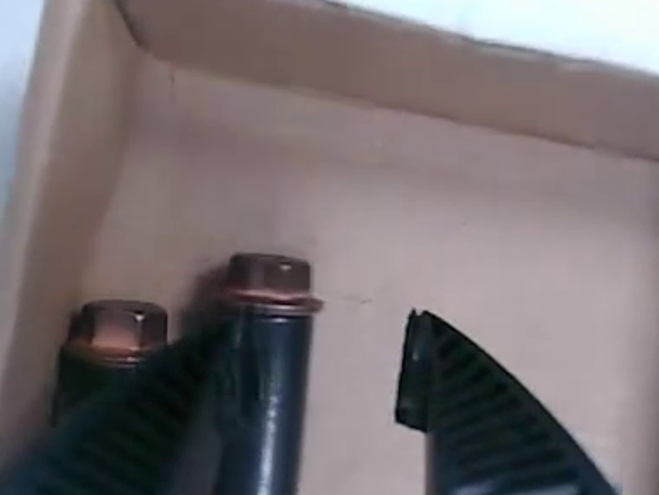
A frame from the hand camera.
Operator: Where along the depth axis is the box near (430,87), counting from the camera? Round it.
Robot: I'd say 14cm.
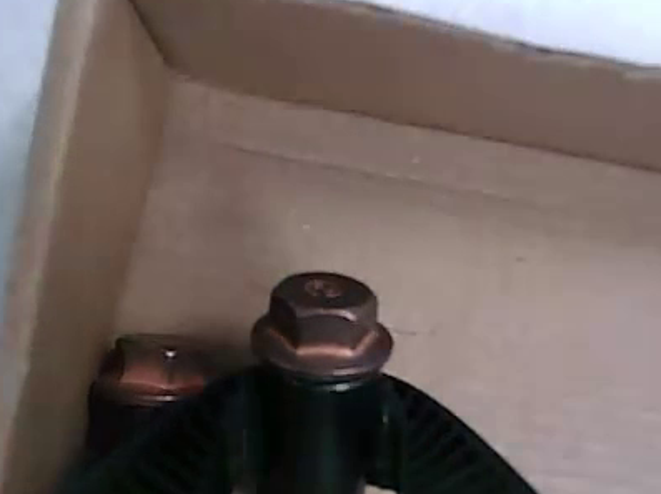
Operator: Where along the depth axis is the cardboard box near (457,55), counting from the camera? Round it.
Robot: I'd say 11cm.
